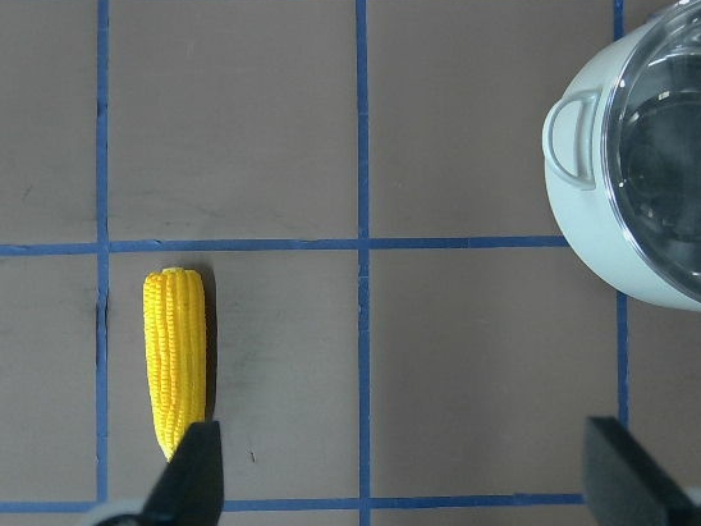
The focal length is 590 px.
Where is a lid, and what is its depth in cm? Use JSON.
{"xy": [678, 142], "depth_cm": 50.1}
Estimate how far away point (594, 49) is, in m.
0.55
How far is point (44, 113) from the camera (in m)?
0.55
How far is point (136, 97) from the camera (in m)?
0.55
